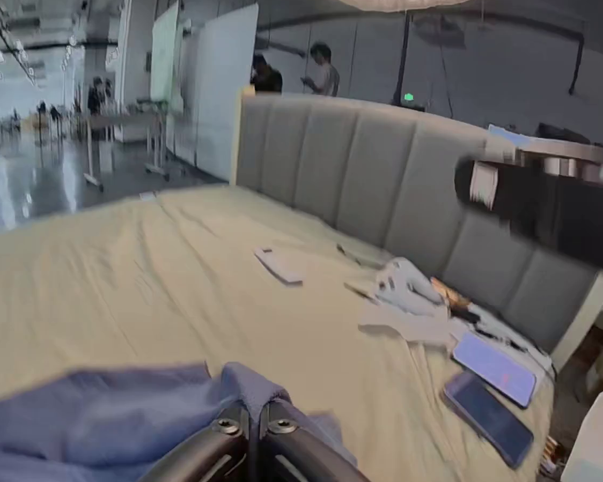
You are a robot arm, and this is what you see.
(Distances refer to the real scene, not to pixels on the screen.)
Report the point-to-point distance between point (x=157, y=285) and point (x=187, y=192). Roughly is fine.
about 587 millimetres

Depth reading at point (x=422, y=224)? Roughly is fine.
about 666 millimetres

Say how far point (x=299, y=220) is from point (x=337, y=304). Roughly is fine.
about 371 millimetres

